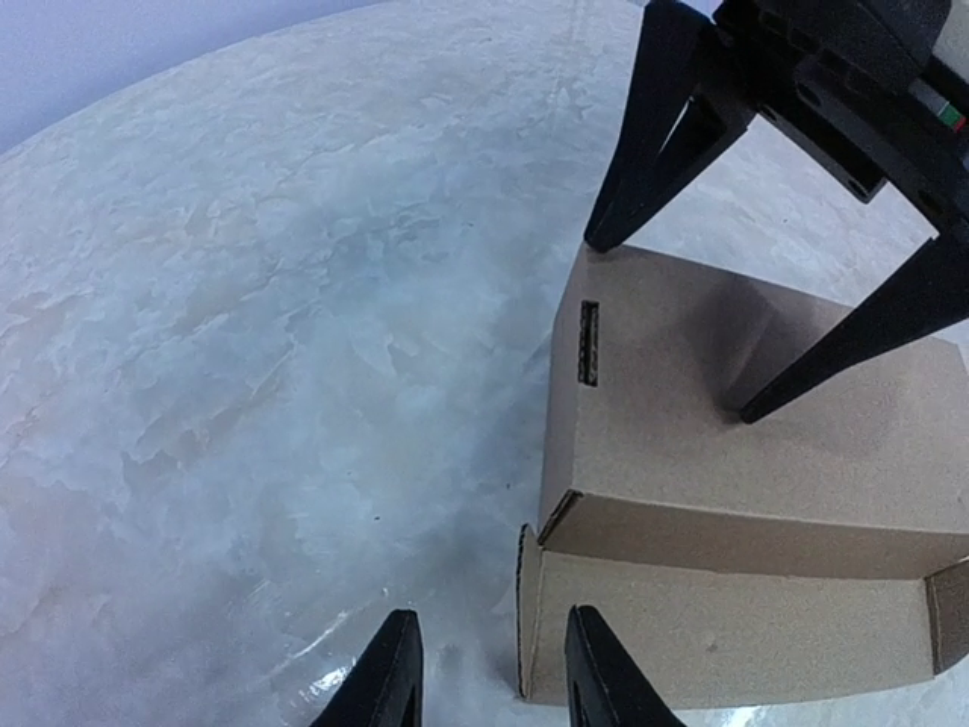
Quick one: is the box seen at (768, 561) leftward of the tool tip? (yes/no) no
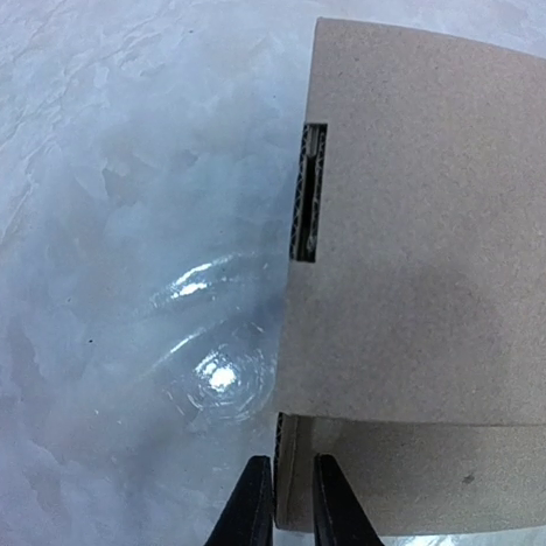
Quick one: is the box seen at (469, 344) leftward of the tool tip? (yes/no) no
